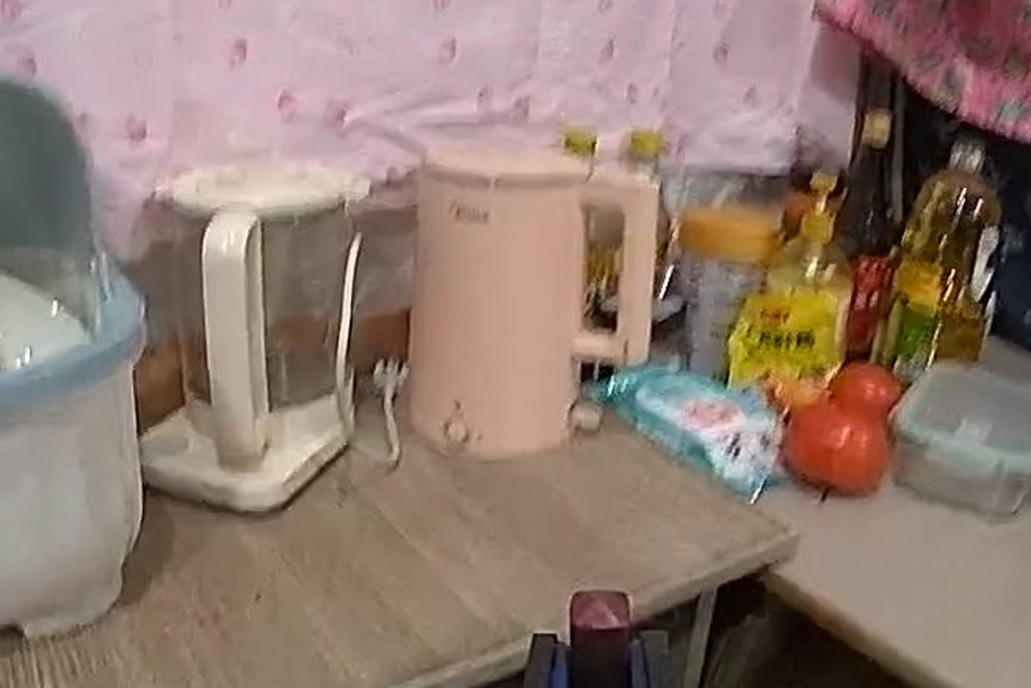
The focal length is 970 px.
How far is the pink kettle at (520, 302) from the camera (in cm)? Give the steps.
Actual size ≈ 18.8 cm
Edge pixels: (413, 297), (652, 310)
Size in the image = sqrt((652 - 413)^2 + (310 - 297)^2) = 239 px
Distance from the camera = focal length * actual size / size in the image = 970 * 18.8 / 239 = 76.3 cm
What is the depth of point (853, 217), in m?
1.027
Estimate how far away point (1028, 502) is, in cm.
82.2
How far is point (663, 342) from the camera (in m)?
0.967
